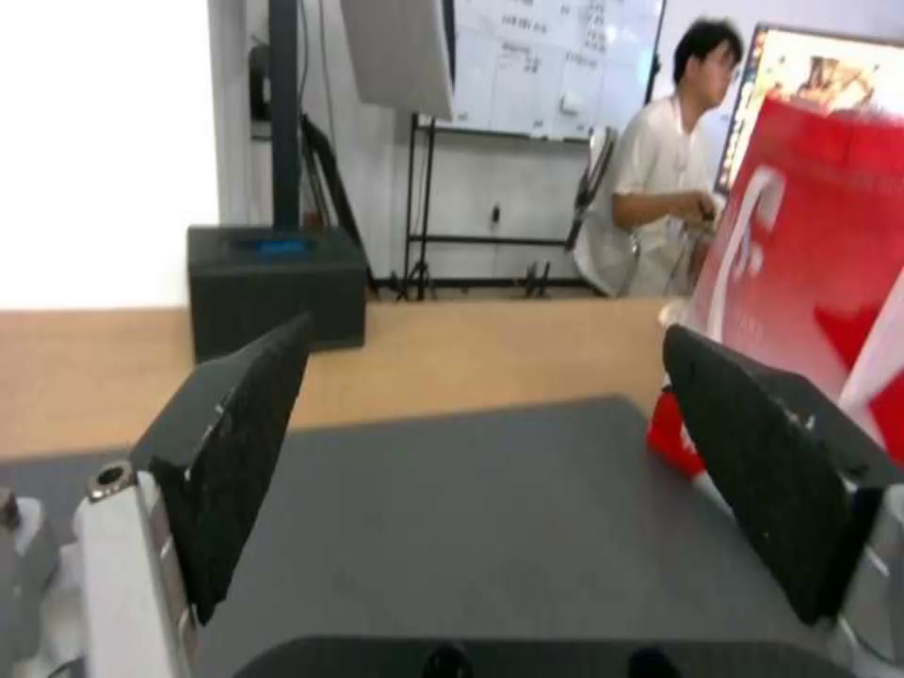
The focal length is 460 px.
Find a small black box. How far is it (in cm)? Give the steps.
Pixel: (259, 276)
Edges: (189, 294), (364, 294)
Apparent size = 364 - 189 = 175 px
Actual size: about 19.3 cm
Depth = focal length * actual size / apparent size = 460 * 19.3 / 175 = 50.7 cm
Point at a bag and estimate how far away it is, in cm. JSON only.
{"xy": [801, 279], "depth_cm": 32.1}
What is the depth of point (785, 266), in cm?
33.0
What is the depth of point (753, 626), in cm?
35.3
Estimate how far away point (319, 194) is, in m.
2.56
